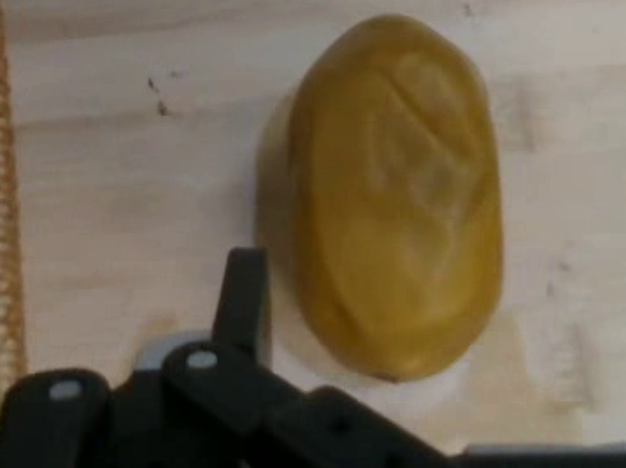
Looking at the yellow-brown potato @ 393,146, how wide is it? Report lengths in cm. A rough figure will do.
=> 5 centimetres
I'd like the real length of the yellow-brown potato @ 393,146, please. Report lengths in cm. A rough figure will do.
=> 9 centimetres
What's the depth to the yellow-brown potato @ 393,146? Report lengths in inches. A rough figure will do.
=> 10 inches
